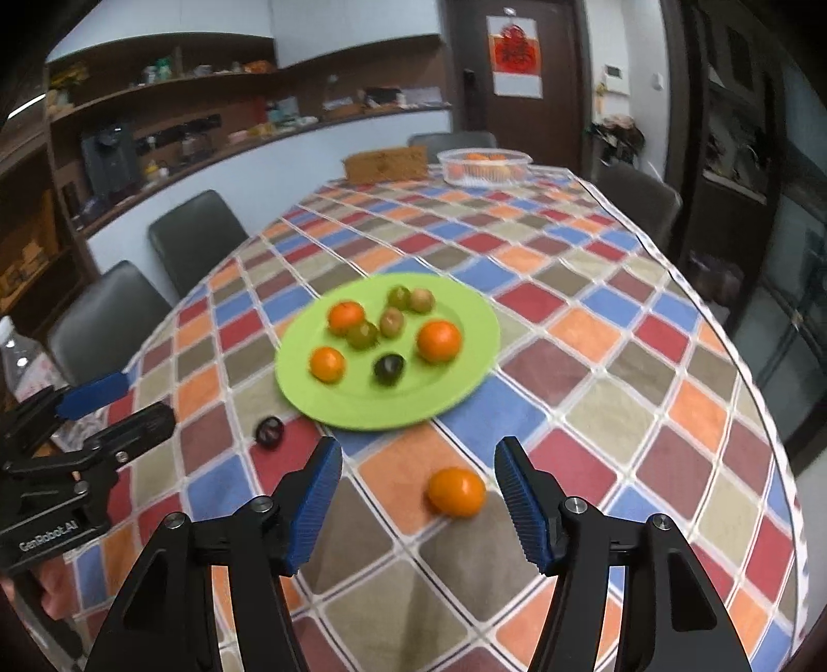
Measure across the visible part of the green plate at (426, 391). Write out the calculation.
True size ≈ 21.5 cm
Opposite edges: (275, 372), (499, 329)
Size in the image = √((499 - 275)² + (372 - 329)²) = 228 px
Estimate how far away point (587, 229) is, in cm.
50.2
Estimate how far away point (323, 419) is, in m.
0.24
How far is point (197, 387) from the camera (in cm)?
30.8
